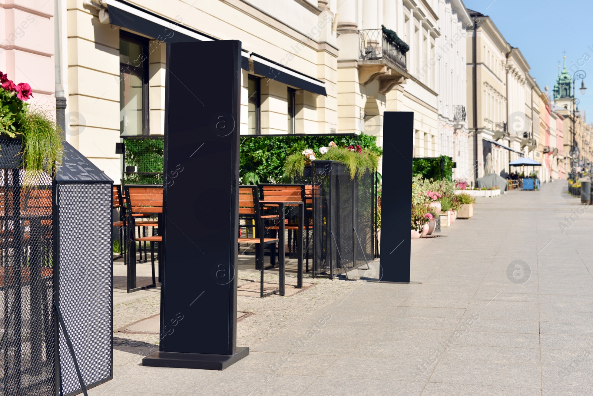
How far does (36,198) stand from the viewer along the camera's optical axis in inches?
158

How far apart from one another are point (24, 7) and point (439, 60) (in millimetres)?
34372

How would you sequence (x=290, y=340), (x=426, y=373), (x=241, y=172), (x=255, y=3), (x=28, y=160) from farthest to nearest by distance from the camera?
(x=255, y=3)
(x=241, y=172)
(x=290, y=340)
(x=426, y=373)
(x=28, y=160)

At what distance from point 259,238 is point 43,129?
4.27m

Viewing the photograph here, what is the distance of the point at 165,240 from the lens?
16.5ft

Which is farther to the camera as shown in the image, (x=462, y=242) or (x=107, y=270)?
(x=462, y=242)

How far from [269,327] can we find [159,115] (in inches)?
328

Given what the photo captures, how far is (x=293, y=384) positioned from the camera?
14.8 feet

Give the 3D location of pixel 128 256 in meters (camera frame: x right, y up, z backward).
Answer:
(-1.99, -0.69, -7.97)

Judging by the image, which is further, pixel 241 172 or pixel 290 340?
pixel 241 172

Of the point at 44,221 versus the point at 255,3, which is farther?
the point at 255,3

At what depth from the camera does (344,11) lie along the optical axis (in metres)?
23.9

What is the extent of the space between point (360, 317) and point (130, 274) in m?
2.99

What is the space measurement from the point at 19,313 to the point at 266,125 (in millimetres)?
14986

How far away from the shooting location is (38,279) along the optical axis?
13.1 feet

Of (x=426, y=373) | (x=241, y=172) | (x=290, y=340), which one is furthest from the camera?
(x=241, y=172)

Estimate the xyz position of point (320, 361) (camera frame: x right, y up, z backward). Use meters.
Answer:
(0.18, -1.23, -5.09)

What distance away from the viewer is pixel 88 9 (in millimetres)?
11273

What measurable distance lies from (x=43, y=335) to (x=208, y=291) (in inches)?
51.0

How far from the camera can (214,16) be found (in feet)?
49.8

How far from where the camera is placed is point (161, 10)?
13273mm

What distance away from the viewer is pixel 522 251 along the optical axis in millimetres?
12609

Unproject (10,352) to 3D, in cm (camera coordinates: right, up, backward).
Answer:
(-168, -91, -396)
